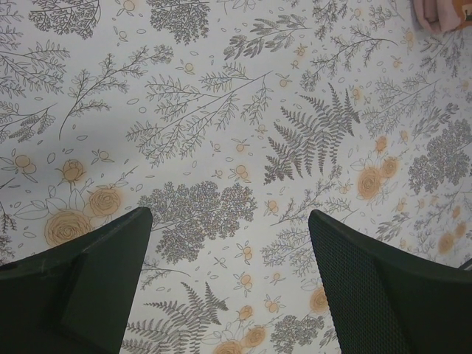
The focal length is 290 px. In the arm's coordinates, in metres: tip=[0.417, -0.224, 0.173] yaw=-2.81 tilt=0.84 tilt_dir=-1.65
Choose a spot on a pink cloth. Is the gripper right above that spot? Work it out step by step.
Pink cloth: at (438, 16)
Going straight down, the gripper lands at: (167, 179)
Gap right in the picture ≈ 0.340 m
Gap up in the picture ≈ 0.198 m
Picture right, in the arm's axes = (cos(yaw), sin(yaw)) = (cos(-2.81), sin(-2.81)) = (-0.946, -0.326)
Picture up, in the arm's axes = (-sin(yaw), cos(yaw)) = (0.326, -0.946)
Move = gap right * picture right + gap up * picture up = 0.340 * (-0.946, -0.326) + 0.198 * (0.326, -0.946) = (-0.257, -0.298) m
Target = tip + move = (0.417, -0.224) + (-0.257, -0.298) = (0.160, -0.522) m
Length of the move = sqrt((-0.257)^2 + (-0.298)^2) = 0.394 m
Lined up (within 0.02 m)? 0.394 >= 0.02, so no
